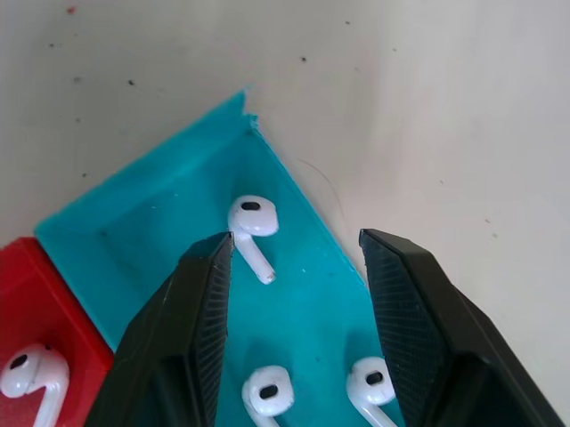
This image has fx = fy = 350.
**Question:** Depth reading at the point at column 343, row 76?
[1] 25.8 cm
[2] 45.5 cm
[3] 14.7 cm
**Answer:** 3

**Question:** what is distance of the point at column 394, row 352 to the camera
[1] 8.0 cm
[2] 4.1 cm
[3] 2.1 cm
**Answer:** 1

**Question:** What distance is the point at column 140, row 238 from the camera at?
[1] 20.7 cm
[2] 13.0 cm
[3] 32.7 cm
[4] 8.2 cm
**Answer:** 2

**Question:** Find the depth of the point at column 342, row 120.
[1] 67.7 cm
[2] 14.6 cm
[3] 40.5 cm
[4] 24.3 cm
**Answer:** 2

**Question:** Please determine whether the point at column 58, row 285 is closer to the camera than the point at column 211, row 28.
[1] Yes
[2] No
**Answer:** 1

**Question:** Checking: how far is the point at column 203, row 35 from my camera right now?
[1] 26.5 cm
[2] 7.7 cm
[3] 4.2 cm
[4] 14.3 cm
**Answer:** 4

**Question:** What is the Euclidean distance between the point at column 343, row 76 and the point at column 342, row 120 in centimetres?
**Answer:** 1.9 cm

